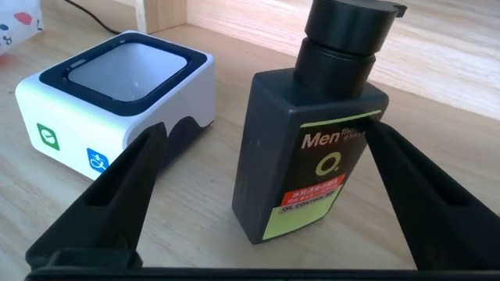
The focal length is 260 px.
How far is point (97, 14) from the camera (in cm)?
44.4
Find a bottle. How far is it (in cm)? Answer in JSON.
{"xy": [315, 101], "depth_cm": 10.2}
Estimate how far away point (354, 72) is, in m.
0.098
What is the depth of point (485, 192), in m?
0.224
